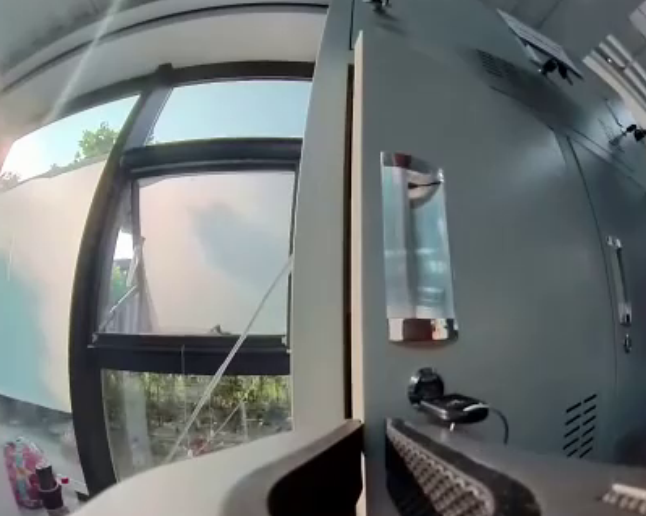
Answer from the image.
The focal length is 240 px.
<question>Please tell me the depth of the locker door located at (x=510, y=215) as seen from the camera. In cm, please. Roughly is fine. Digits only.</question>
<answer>15</answer>
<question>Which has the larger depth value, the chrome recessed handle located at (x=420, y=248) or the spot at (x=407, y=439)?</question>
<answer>chrome recessed handle located at (x=420, y=248)</answer>
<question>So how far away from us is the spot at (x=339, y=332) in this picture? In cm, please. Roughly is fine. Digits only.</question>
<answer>13</answer>
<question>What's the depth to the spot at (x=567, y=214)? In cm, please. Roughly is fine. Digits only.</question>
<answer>16</answer>
